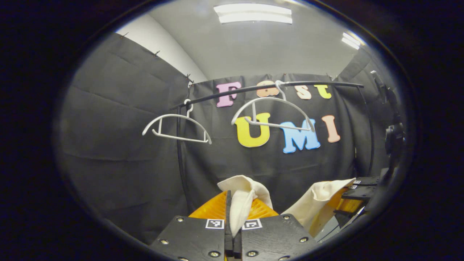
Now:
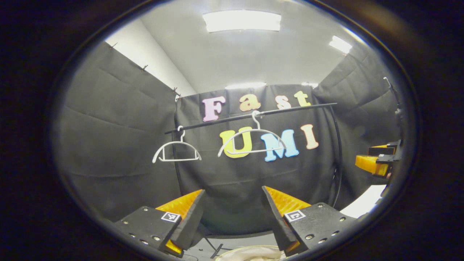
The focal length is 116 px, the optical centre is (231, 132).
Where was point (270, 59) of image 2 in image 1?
[287, 51]
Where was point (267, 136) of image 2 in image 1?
[286, 125]
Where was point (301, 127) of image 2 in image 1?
[323, 118]
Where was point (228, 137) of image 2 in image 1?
[243, 122]
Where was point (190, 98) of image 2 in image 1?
[203, 84]
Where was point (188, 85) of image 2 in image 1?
[202, 76]
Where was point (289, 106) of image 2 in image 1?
[309, 94]
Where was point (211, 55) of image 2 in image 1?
[226, 46]
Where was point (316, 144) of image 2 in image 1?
[338, 137]
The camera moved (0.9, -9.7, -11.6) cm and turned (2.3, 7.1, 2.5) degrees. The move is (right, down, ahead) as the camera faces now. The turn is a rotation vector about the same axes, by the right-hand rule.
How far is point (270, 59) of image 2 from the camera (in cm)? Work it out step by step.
In image 1: (287, 51)
Lens distortion: too large to triangulate
Estimated depth: about 202.8 cm
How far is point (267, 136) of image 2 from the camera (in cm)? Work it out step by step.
In image 1: (286, 125)
Lens distortion: too large to triangulate
Estimated depth: about 110.3 cm
